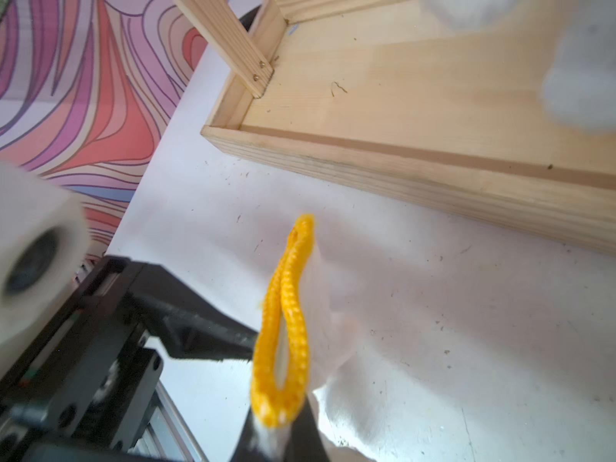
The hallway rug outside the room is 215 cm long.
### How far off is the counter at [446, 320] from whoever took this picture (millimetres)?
Around 218 millimetres.

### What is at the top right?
It is a shallow tray or box made of light wood.

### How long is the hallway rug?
The hallway rug is 215 cm long.

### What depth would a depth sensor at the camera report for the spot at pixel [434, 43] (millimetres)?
Around 291 millimetres.

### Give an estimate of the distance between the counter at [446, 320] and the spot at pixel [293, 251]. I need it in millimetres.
Around 179 millimetres.

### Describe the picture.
A black gripper holds something with a yellow loop above a scuffed white surface, beside a shallow wooden tray and a colourful swirly pattern.

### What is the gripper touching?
It seems to be gripping a whitish object with a yellow cord-like loop on it.

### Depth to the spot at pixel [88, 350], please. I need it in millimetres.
Around 101 millimetres.

